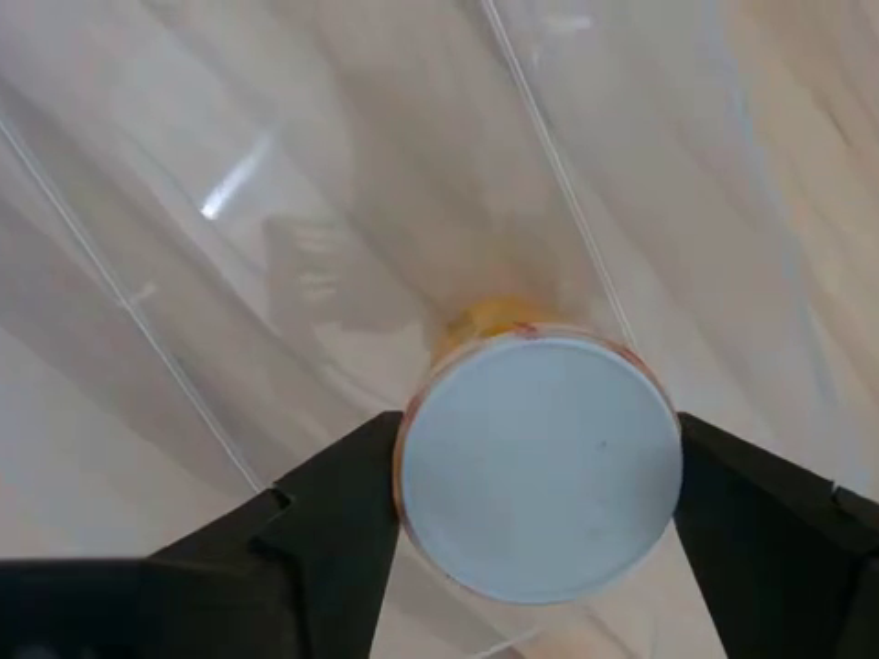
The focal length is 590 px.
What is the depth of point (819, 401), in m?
0.18
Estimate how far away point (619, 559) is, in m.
0.10
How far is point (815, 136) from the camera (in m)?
0.16
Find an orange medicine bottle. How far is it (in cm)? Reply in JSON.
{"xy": [539, 464], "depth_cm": 8.9}
